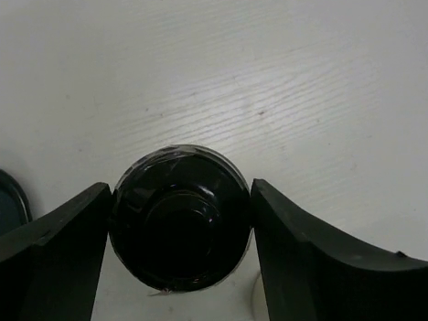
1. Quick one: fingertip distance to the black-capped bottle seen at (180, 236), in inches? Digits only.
1.1
